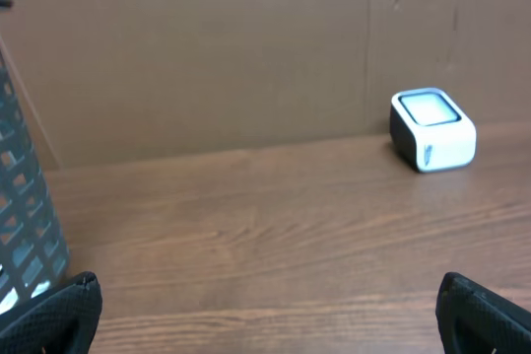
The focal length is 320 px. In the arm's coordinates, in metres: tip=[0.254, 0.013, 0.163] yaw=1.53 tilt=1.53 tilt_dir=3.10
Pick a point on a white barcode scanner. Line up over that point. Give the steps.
White barcode scanner: pixel (431, 127)
Going straight down, the gripper lands: below the image
Gap right in the image ≈ 0.232 m
Gap up in the image ≈ 0.368 m
Image right, in the arm's axes = (cos(yaw), sin(yaw)) = (cos(1.53), sin(1.53)) = (0.041, 0.999)
Image up, in the arm's axes = (-sin(yaw), cos(yaw)) = (-0.999, 0.041)
Move = gap right × image right + gap up × image up = 0.232 × (0.041, 0.999) + 0.368 × (-0.999, 0.041) = (-0.358, 0.247) m
Target = tip + move = (0.254, 0.013) + (-0.358, 0.247) = (-0.104, 0.260) m
Length of the move = √((-0.358)² + 0.247²) = 0.435 m
Lined up to begin with (within 0.02 m)? 0.435 ≥ 0.02, so no
